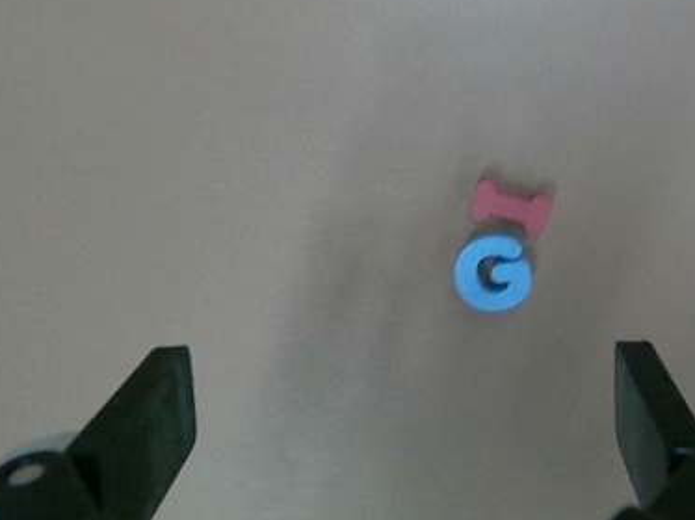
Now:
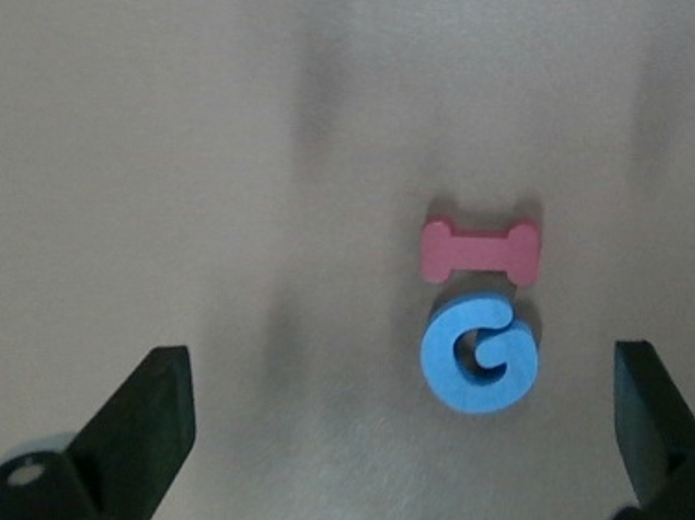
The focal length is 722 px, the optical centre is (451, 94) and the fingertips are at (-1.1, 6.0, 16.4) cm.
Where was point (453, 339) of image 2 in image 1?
[478, 259]
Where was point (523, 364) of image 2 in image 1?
[522, 284]
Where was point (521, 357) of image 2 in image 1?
[521, 279]
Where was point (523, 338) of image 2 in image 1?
[525, 268]
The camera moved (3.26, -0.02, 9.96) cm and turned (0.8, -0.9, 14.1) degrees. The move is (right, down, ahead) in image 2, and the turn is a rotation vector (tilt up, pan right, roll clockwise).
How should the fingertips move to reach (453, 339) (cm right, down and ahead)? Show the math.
Match in image 1: (478, 259)
Lens distortion: small
Without the rotation = (478, 259) rotated by (-0.8, 0.9, -14.1) degrees = (530, 257)
Disparity in y = 257 − 339 = -82 px
Pixels from centre = 257 − 94 = 163 px
Depth = (focal length × move down − pixels from centre × move ahead) ÷ disparity = (722 × (-0.02) − 163 × 9.96) ÷ (-82) = (-14.44 − 1623.48) ÷ (-82) = -1637.92 ÷ (-82) = 20.0 cm
Right of the camera = (x − centre x) × depth ÷ focal length = (453 − 451) × 20.0 ÷ 722 = 0.1 cm
Down from the camera = (y − centre y) × depth ÷ focal length = (339 − 94) × 20.0 ÷ 722 = 6.8 cm
Offset = (right, down, depth) − fingertips = (0.1, 6.8, 20.0) − (-1.1, 6.0, 16.4) = (1.2, 0.8, 3.6) cm
Between the fingers? no
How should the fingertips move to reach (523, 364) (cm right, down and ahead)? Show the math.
Match in image 1: (522, 284)
Lens distortion: small
Without the rotation = (522, 284) rotated by (-0.8, 0.9, -14.1) degrees = (579, 271)
Disparity in y = 271 − 364 = -93 px
Pixels from centre = 271 − 94 = 177 px
Depth = (focal length × move down − pixels from centre × move ahead) ÷ disparity = (722 × (-0.02) − 177 × 9.96) ÷ (-93) = (-14.44 − 1762.92) ÷ (-93) = -1777.36 ÷ (-93) = 19.1 cm
Right of the camera = (x − centre x) × depth ÷ focal length = (523 − 451) × 19.1 ÷ 722 = 1.9 cm
Down from the camera = (y − centre y) × depth ÷ focal length = (364 − 94) × 19.1 ÷ 722 = 7.1 cm
Offset = (right, down, depth) − fingertips = (1.9, 7.1, 19.1) − (-1.1, 6.0, 16.4) = (3.0, 1.1, 2.7) cm
Between the fingers? no
